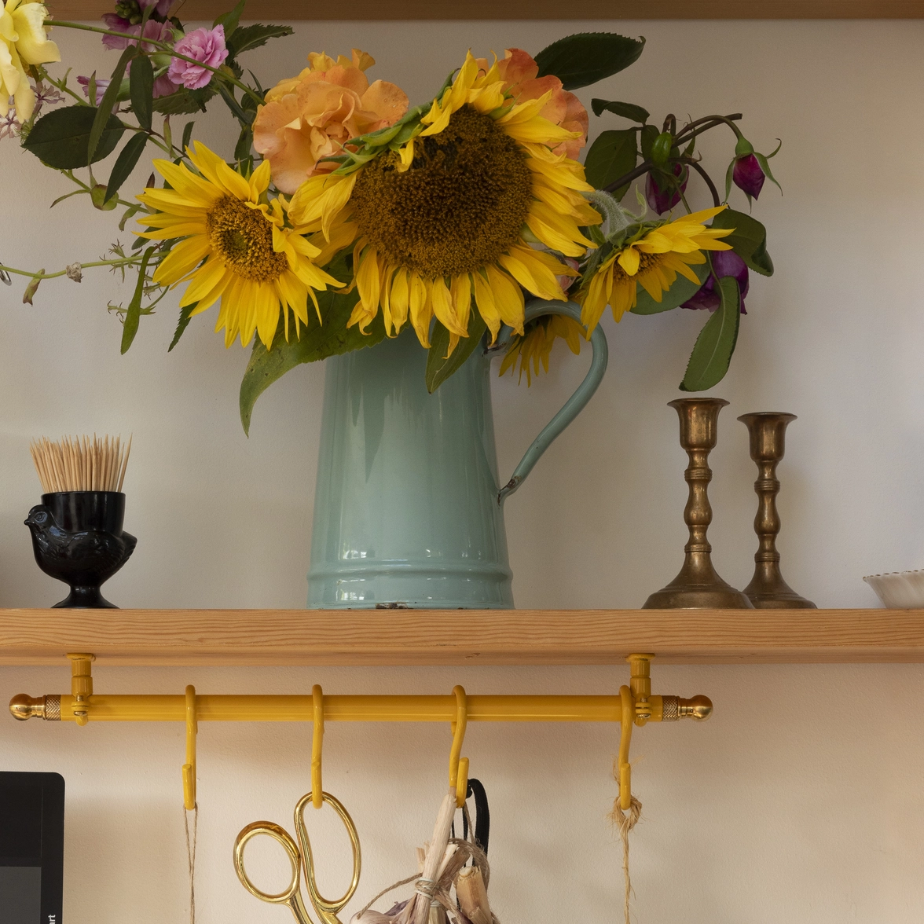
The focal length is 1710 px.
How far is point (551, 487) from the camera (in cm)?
102.7
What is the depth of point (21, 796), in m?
0.988
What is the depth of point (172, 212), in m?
0.831
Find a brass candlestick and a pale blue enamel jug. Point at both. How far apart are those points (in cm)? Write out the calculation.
Brass candlestick: pixel (698, 517), depth ≈ 97.0 cm
Pale blue enamel jug: pixel (419, 479), depth ≈ 89.5 cm
Difference in the image plane ≈ 16.1 cm
Depth difference = 97.0 − 89.5 = 7.5 cm
Straight-line distance = √(difference in the image plane² + depth difference²) = √(16.1² + 7.5²) = 17.8 cm
